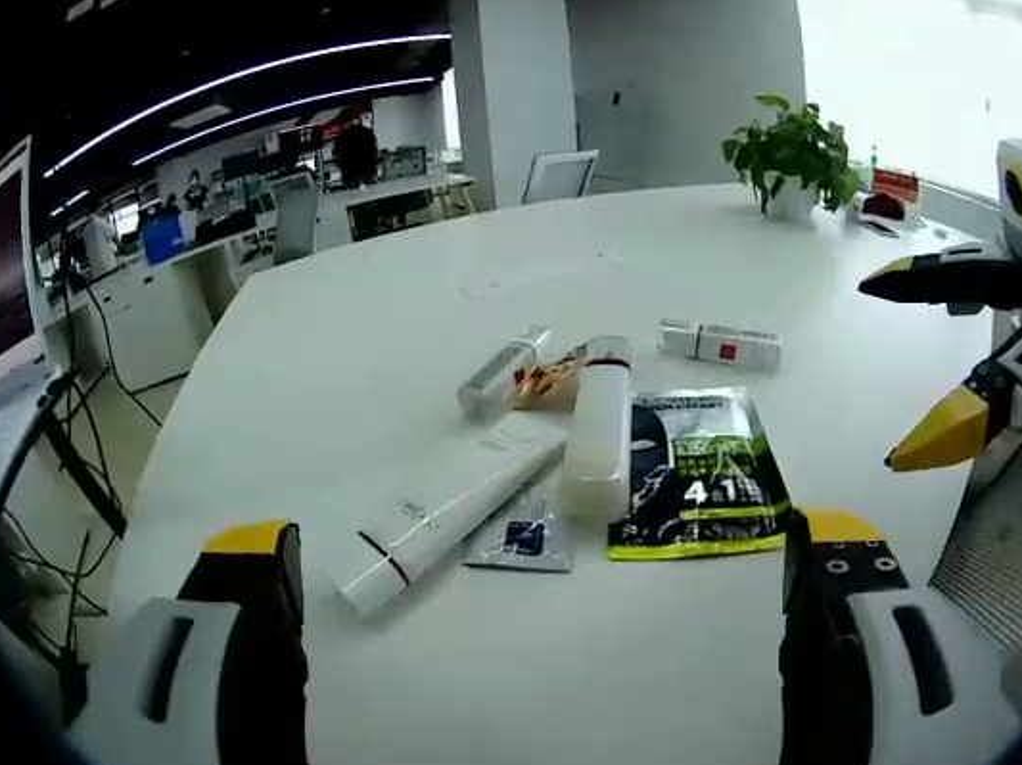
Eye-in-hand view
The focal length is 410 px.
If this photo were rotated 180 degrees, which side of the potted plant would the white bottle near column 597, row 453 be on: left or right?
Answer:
Right
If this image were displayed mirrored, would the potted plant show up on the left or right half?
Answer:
Left
